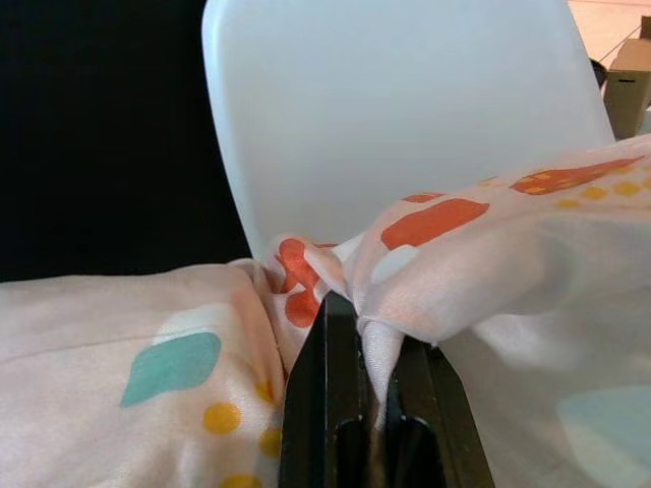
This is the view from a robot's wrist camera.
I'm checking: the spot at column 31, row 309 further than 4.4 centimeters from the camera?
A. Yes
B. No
A.

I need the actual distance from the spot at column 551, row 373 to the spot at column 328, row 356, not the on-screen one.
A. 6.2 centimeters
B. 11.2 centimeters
A.

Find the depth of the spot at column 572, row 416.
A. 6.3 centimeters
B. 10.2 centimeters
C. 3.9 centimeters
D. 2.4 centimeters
B.

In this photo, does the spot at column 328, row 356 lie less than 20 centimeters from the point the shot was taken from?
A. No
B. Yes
B.

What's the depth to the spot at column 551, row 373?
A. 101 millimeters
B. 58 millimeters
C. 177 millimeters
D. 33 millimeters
A.

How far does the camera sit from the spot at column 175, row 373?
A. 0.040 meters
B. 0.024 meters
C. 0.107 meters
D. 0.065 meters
C.

